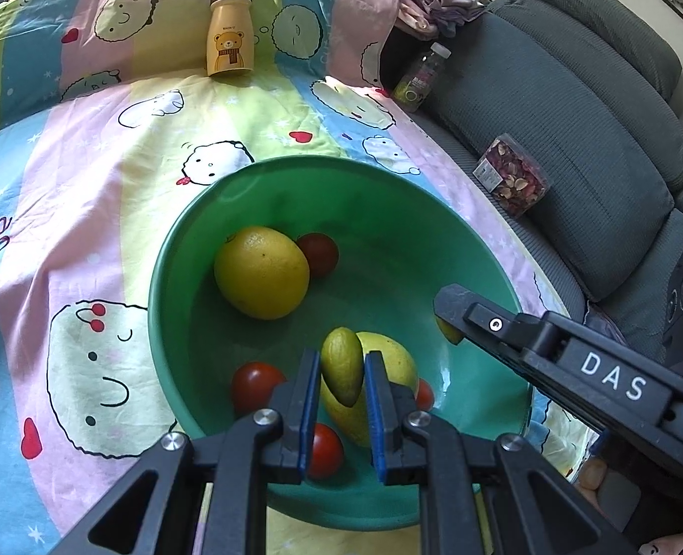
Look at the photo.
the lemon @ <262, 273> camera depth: 156 mm
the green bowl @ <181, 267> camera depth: 126 mm
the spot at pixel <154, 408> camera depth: 130 mm
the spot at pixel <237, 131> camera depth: 268 mm
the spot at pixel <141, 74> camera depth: 288 mm
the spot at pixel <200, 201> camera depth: 129 mm
